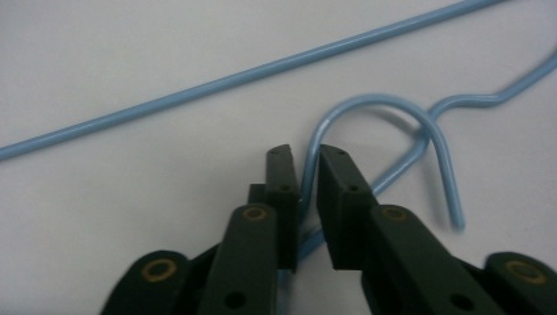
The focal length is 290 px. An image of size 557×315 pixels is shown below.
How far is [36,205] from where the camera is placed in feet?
0.399

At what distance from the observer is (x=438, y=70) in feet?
0.369

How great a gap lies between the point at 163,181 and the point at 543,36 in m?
0.160

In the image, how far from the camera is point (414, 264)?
51 millimetres

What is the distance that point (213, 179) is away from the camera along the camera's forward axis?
0.116m

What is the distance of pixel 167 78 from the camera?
123mm

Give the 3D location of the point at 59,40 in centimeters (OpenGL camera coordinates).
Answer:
(-10.0, 5.4, -13.0)

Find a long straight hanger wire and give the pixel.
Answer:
(197,92)

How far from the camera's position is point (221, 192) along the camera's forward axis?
0.376 feet

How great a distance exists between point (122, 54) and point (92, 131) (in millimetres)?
37

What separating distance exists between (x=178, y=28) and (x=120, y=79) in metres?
0.034

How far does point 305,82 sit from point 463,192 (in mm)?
74

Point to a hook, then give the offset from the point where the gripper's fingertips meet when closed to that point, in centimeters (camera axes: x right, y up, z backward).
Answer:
[386, 100], offset (3.4, 2.9, 0.1)

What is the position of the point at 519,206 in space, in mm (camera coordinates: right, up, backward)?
(88, -18, -104)

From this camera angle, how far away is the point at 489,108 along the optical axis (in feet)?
0.357

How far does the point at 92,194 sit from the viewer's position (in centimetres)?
12.0
